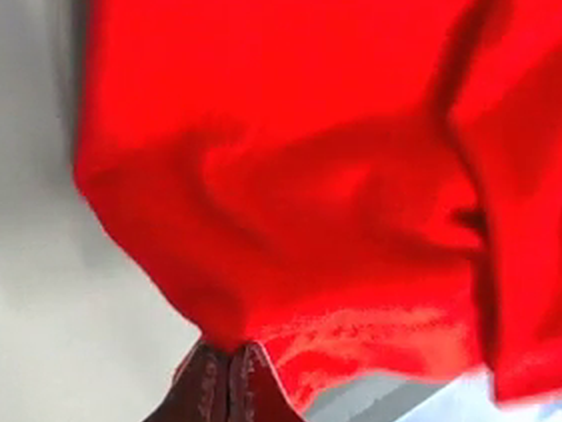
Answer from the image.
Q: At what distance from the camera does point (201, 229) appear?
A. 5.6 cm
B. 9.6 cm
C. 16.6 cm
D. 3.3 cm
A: C
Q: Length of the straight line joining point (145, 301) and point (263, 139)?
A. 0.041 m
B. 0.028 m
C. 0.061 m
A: C
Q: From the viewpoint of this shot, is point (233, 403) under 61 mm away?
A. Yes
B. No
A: B
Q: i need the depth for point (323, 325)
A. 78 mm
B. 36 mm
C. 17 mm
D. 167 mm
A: D
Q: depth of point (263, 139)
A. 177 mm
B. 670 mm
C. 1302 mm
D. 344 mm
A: A
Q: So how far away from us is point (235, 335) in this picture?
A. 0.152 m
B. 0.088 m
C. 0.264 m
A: A
